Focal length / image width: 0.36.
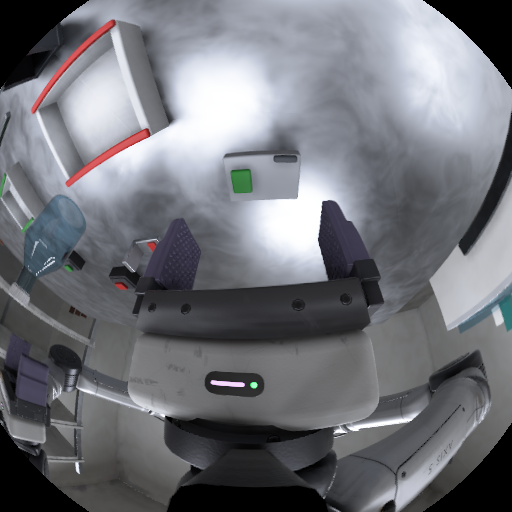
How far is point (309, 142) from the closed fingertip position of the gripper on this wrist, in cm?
9.6

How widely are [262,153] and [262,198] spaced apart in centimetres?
4.6

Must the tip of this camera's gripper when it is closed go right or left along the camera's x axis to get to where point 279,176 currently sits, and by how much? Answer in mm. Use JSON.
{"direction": "right", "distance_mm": 23}

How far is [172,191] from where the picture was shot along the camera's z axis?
0.182 meters

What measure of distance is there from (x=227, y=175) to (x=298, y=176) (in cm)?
6.4

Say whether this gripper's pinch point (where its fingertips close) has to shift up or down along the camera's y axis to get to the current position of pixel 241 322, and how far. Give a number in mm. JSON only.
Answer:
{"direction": "down", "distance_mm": 43}

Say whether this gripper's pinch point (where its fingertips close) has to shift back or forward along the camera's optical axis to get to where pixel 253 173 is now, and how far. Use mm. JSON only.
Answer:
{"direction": "forward", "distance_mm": 23}

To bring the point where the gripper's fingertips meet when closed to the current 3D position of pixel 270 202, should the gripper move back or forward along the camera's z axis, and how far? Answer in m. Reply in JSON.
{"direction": "forward", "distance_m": 0.063}

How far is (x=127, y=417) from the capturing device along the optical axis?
2075 millimetres

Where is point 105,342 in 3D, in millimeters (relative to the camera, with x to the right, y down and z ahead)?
(-3052, 1754, 2555)

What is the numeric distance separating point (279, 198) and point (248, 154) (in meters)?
0.053

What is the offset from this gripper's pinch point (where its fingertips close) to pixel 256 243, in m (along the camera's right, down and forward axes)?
(0.002, 0.003, 0.114)

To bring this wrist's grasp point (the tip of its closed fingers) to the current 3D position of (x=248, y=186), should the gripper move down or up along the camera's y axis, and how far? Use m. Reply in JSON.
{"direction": "up", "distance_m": 0.043}

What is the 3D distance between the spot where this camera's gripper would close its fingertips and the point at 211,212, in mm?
96

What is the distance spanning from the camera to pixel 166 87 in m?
0.095

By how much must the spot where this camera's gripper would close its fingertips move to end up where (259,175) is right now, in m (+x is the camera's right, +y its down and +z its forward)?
(0.005, -0.052, 0.025)

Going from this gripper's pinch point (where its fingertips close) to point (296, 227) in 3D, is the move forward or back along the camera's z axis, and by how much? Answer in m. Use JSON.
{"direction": "forward", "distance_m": 0.090}

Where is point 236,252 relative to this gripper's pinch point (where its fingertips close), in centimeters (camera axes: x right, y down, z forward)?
(-2.6, 1.5, 13.0)

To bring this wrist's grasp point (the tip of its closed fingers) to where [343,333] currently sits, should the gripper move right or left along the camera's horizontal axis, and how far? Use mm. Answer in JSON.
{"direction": "right", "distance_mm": 31}

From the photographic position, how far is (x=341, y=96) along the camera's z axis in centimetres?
10.0
